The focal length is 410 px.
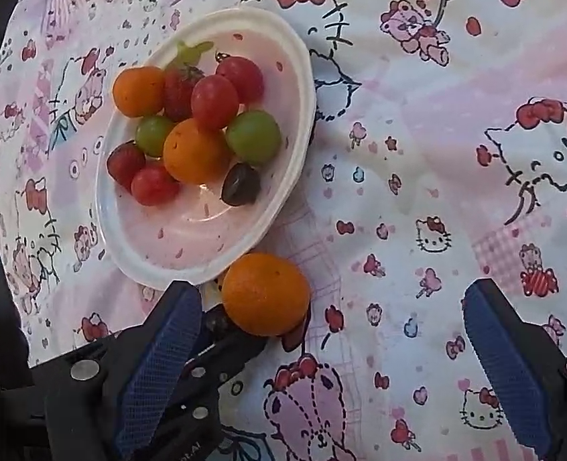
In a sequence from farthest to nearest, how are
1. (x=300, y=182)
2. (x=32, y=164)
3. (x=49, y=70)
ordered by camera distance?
(x=49, y=70) → (x=32, y=164) → (x=300, y=182)

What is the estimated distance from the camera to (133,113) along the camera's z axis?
0.940 feet

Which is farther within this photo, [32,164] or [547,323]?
[32,164]

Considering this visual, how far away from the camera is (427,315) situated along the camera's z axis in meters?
0.168

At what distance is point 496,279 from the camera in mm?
151

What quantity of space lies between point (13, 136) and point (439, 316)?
493mm

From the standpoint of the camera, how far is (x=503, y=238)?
5.92 inches

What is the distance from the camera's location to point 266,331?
0.197 metres

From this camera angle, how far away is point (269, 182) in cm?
24.2

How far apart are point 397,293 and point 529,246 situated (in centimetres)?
6.3

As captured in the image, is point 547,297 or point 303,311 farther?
point 303,311

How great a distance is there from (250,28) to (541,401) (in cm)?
26.9

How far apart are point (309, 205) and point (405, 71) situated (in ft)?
0.289

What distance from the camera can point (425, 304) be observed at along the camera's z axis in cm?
17.0

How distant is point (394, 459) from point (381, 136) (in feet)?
0.484

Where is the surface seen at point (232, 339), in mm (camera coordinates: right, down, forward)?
(-26, 55, 203)

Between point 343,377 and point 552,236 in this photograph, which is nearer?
point 552,236

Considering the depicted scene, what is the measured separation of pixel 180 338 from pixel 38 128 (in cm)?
40.7

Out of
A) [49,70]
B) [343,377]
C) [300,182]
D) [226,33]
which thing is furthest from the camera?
[49,70]

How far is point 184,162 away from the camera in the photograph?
0.247 meters

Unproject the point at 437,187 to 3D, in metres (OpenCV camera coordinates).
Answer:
(0.068, -0.018, 0.172)

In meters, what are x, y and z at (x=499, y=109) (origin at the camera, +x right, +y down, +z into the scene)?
(0.099, -0.054, 0.166)

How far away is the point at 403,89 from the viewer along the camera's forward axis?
0.647 ft
